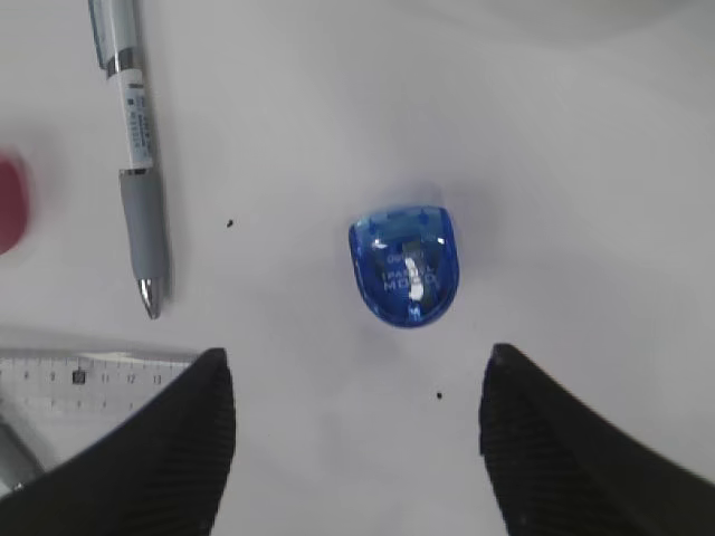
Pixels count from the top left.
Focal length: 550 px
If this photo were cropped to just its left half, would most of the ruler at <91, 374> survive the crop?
yes
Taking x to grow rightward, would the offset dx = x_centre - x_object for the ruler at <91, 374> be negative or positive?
positive
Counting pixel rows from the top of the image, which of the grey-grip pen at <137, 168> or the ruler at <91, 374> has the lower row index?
the grey-grip pen
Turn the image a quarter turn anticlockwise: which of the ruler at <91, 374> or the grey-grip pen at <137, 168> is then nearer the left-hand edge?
the grey-grip pen
